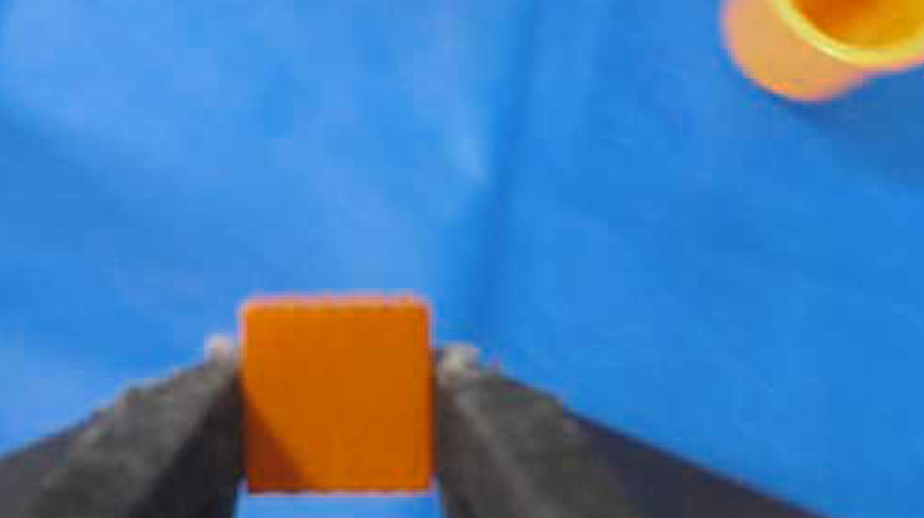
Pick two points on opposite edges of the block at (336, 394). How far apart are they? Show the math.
Actual span ≈ 2.5 cm
Edges: (336, 296), (336, 492)
Span in the image = 492 − 296 = 196 px
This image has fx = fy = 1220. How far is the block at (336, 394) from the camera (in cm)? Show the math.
Depth = focal length × actual span / span in the image = 1220 × 2.5 / 196 = 15.6 cm
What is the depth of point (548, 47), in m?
0.403
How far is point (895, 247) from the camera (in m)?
0.397
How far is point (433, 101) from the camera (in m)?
0.402
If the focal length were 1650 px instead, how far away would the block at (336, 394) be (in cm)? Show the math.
Depth = focal length × actual span / span in the image = 1650 × 2.5 / 196 = 21.0 cm
